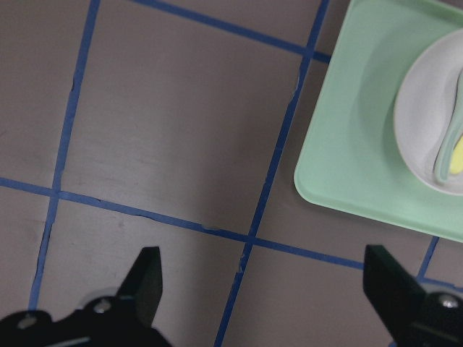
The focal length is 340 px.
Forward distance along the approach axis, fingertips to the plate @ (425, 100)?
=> roughly 0.268m
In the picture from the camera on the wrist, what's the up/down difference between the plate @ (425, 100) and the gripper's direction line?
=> 0.072m up
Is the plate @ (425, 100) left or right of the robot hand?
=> right
